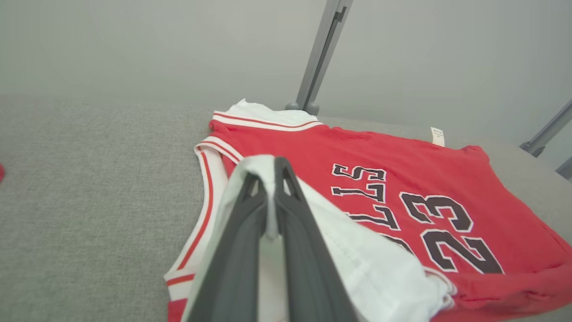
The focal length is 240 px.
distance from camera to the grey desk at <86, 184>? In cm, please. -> 19.7 centimetres
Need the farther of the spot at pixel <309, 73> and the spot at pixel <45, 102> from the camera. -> the spot at pixel <309, 73>
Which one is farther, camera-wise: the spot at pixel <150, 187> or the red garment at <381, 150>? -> the red garment at <381, 150>
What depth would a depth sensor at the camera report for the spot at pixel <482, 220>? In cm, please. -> 27.4 centimetres
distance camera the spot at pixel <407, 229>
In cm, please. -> 23.7 centimetres
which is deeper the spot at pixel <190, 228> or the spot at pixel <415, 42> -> the spot at pixel <415, 42>
